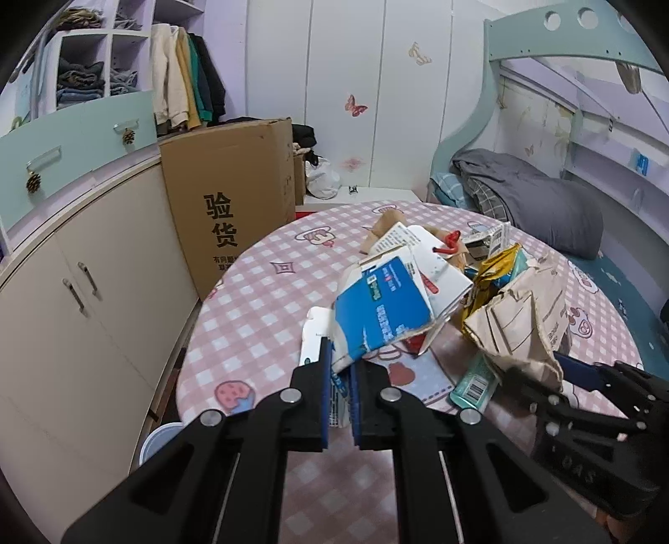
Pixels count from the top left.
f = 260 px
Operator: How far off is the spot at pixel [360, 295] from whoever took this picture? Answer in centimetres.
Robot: approximately 12.6 cm
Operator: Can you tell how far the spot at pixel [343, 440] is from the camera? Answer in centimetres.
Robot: approximately 13.5 cm
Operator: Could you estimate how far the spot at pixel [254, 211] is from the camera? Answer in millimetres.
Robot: approximately 844 mm
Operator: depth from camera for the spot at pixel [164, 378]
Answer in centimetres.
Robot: approximately 80.0 cm
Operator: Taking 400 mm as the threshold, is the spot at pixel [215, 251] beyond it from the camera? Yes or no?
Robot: yes
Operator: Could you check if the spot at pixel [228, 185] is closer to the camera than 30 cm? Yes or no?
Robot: no
